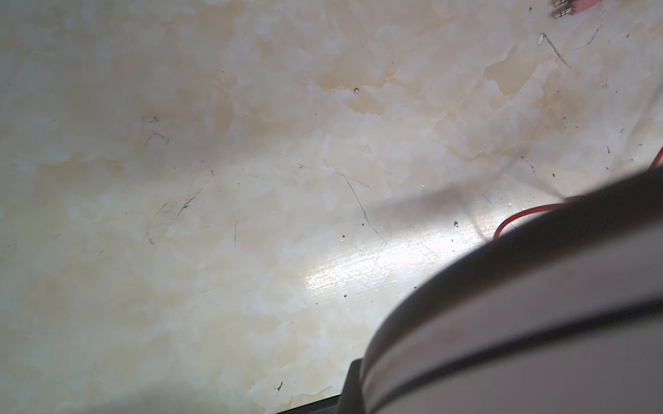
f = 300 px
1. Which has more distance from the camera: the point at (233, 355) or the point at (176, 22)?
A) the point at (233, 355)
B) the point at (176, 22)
A
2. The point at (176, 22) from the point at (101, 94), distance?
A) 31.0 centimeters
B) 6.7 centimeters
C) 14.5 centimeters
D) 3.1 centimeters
B
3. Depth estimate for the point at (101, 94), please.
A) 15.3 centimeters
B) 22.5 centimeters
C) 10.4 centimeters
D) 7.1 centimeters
B
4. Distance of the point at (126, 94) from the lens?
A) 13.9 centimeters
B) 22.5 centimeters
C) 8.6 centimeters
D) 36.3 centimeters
B
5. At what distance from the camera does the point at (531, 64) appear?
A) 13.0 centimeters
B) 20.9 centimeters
B
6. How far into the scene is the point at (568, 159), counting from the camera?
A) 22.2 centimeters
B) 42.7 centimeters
A
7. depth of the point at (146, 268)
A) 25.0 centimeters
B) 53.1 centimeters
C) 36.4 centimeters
A
